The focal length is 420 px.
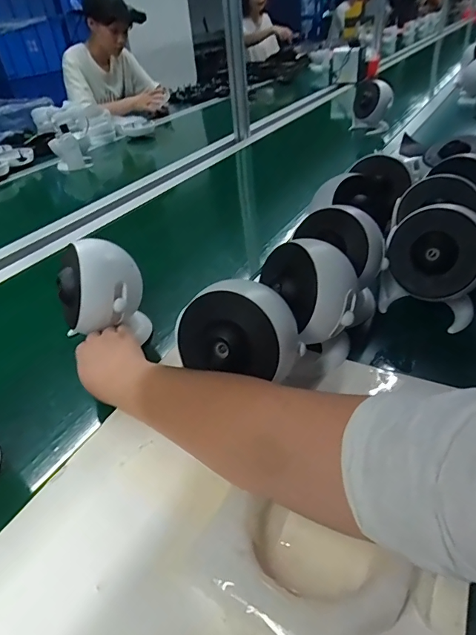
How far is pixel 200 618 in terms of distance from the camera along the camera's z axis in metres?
0.290

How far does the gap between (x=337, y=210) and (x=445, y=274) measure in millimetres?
146

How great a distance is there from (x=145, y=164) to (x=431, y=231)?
66.06 inches

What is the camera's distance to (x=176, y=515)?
342mm

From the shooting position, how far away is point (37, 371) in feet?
1.822

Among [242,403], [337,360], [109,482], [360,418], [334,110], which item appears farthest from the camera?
[334,110]

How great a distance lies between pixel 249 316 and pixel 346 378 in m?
0.165

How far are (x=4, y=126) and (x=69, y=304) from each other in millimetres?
1334

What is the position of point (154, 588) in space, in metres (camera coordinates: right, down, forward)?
(-0.061, 0.199, 0.307)

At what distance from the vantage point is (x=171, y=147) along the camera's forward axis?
6.158ft

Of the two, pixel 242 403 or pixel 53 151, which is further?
pixel 53 151

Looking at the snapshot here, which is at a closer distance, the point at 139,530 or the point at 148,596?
the point at 148,596

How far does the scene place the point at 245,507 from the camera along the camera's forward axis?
0.318 m

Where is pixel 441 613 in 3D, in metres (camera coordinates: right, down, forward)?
(0.139, 0.202, 0.285)

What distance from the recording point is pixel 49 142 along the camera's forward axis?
1.216 m

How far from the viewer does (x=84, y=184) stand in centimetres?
129.6

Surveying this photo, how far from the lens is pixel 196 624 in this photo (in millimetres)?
288

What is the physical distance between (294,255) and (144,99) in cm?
157.6

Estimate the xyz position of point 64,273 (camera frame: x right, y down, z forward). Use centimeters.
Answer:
(-20.7, -5.3, 50.0)

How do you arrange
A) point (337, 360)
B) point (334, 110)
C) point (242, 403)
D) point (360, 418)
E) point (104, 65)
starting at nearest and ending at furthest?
point (360, 418), point (242, 403), point (337, 360), point (104, 65), point (334, 110)

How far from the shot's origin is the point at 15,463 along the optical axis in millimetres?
419

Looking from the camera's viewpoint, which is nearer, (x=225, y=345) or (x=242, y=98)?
(x=225, y=345)
